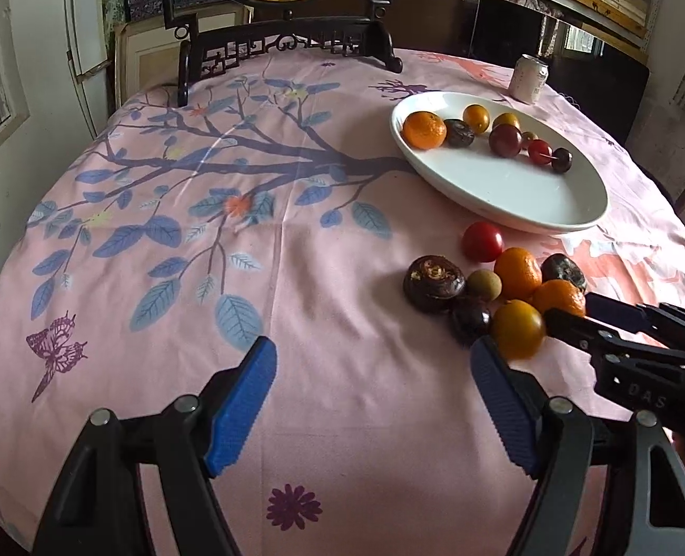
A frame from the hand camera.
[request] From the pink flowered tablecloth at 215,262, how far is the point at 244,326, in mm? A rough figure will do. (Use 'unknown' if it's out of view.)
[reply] 57
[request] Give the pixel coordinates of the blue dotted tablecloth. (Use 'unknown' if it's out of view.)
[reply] unknown
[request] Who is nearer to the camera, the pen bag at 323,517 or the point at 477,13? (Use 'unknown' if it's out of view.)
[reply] unknown
